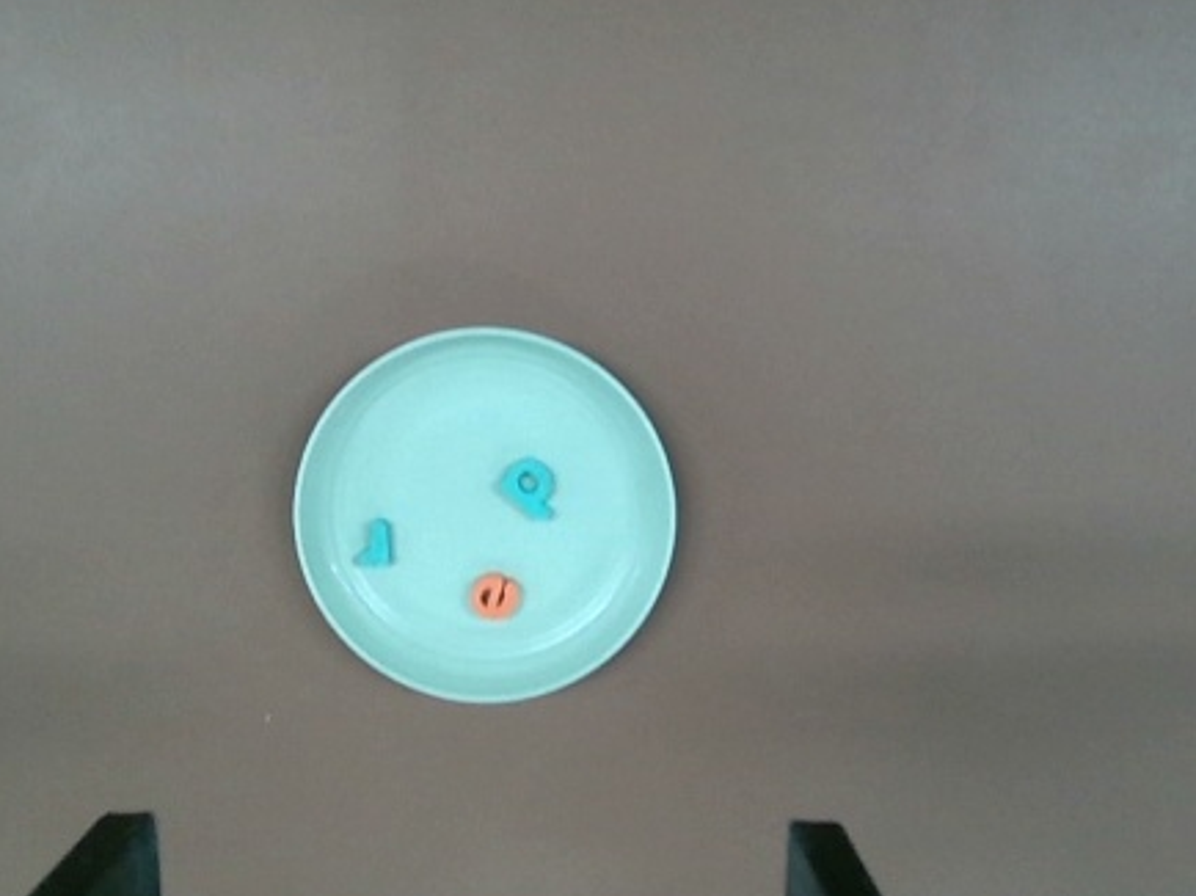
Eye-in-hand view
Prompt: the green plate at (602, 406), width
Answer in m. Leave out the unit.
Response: 0.199

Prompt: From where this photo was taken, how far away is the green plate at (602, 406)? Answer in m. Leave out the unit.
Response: 0.557

